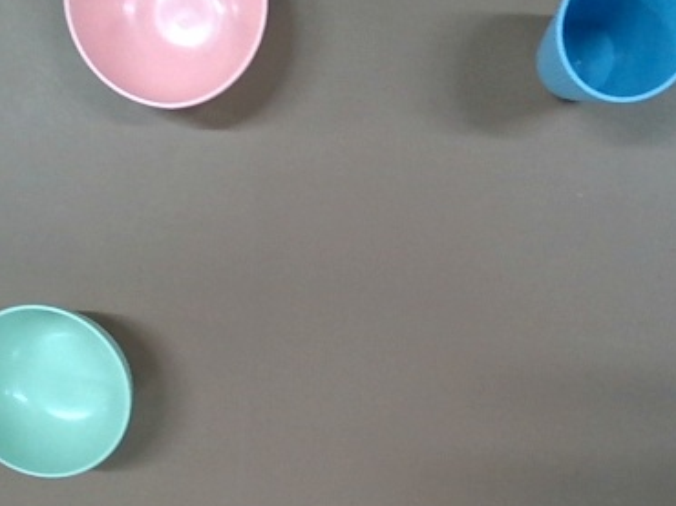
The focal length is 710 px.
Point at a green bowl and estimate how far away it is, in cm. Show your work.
Pixel: (41, 377)
Edge pixels: (42, 305), (42, 475)
Span in the image = 475 − 305 = 170 px
Real span ≈ 13.7 cm
Distance = focal length × real span / span in the image = 710 × 13.7 / 170 = 57.2 cm
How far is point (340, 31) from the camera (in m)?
0.517
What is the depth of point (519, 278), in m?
0.550
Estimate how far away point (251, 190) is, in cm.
54.5
